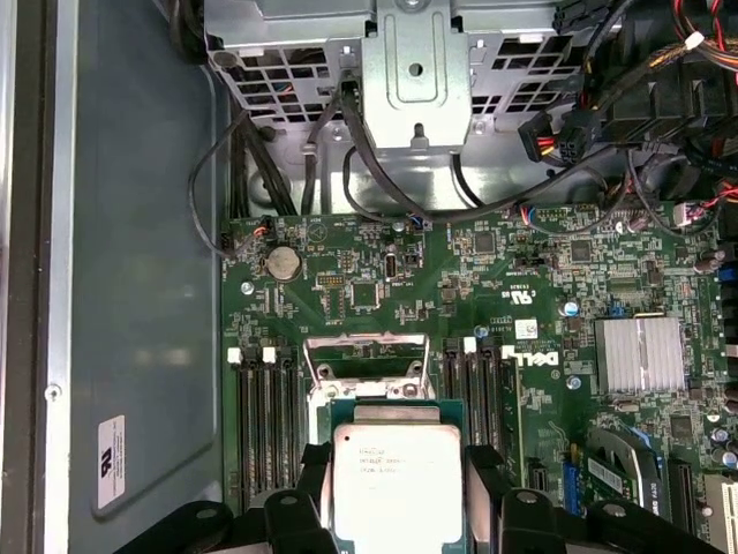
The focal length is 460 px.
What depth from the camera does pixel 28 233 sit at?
0.441 ft

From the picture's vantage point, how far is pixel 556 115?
0.842ft

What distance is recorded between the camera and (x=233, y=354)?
0.853ft

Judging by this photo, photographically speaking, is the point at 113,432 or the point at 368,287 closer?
the point at 113,432

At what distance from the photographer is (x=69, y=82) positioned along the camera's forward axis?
13.9 cm

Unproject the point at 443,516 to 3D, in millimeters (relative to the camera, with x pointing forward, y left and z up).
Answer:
(145, -24, -75)

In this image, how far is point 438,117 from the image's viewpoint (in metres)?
0.203

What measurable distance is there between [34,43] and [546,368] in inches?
10.91

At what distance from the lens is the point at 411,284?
0.913 feet

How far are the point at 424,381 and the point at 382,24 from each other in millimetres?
187

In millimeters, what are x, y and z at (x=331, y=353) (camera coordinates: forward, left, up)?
(276, 23, -43)

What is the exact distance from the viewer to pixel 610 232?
27.6 cm

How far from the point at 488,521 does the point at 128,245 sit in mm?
157

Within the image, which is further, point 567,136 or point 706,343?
point 706,343

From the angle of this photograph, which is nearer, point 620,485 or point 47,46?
point 47,46

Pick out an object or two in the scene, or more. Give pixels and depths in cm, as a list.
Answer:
- case wall (138, 289): 18.6 cm
- white sticker (111, 462): 16.7 cm
- cpu (397, 485): 14.7 cm
- motherboard (381, 289): 27.9 cm

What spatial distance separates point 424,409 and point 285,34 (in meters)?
0.177

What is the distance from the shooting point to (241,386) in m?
0.273
